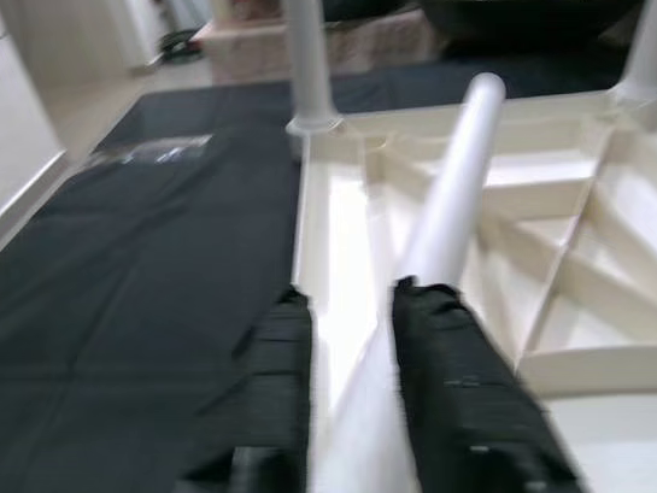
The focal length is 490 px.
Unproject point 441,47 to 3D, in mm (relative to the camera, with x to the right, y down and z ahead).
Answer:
(199, -349, 862)

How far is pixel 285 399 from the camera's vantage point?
0.210 feet

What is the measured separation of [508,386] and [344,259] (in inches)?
11.33

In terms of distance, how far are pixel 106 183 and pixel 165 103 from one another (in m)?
0.241

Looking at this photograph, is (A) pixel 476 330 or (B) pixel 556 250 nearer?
(A) pixel 476 330

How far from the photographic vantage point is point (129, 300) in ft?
1.167

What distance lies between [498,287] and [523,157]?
203 mm

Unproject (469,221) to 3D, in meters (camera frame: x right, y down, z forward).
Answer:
(0.066, -0.012, 0.231)

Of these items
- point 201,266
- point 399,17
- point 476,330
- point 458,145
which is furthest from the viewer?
point 399,17

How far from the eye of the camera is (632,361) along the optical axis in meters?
0.244

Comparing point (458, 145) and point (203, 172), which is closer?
point (458, 145)

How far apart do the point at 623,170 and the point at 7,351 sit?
0.495 m

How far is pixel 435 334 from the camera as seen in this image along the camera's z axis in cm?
7.7

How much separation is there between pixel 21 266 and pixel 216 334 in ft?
0.691

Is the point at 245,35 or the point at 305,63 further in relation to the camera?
the point at 245,35

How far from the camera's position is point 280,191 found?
0.461 metres

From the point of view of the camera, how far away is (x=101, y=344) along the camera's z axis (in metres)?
0.323

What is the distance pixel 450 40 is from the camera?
82.3 centimetres

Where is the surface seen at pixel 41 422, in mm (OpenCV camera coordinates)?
(-167, 103, 277)

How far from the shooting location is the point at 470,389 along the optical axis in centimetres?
6.6

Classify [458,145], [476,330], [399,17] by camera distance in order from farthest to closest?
[399,17] → [458,145] → [476,330]

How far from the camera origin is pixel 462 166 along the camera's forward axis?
0.256m

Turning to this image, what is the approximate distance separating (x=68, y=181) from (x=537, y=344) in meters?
0.495
